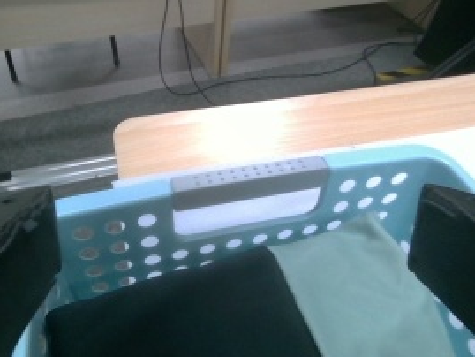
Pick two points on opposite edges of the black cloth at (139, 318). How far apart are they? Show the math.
Real size: about 9.5 cm
Edge pixels: (46, 318), (302, 318)
Apparent size = 302 - 46 = 256 px
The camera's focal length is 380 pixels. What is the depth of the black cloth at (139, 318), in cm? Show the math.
Distance from the camera = focal length * real size / apparent size = 380 * 9.5 / 256 = 14.1 cm
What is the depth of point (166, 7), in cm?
126.4
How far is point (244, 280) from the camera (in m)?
0.15
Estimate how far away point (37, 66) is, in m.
1.56
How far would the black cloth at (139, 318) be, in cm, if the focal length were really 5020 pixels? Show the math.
Distance from the camera = focal length * real size / apparent size = 5020 * 9.5 / 256 = 186.3 cm
